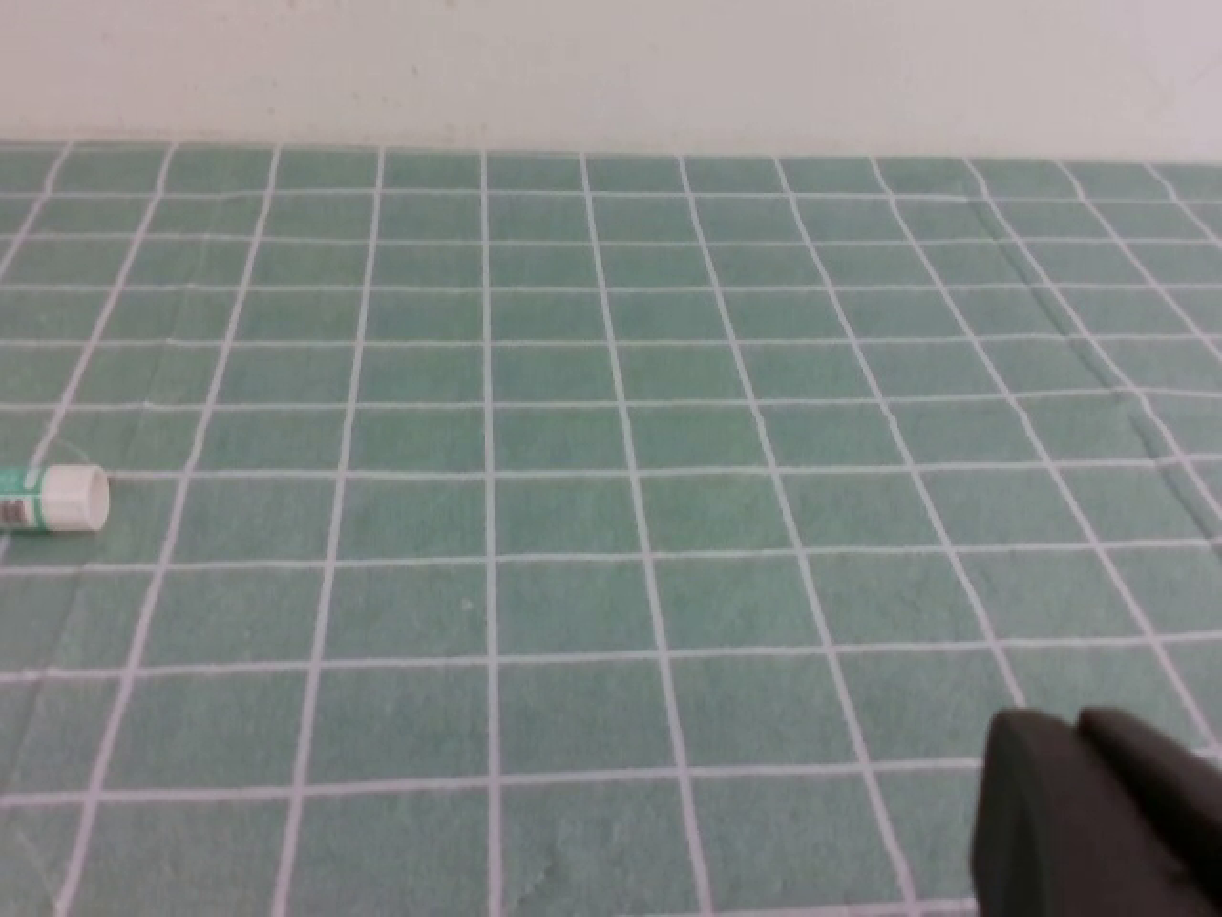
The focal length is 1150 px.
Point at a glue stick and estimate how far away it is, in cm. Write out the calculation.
Position in the image: (54, 501)
Edge pixels: (55, 465), (55, 532)
Apparent size = 532 - 465 = 67 px
Real size: about 1.9 cm
Distance = focal length * real size / apparent size = 1150 * 1.9 / 67 = 32.6 cm
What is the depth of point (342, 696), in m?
0.29
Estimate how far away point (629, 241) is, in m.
0.47
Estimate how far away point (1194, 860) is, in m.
0.09
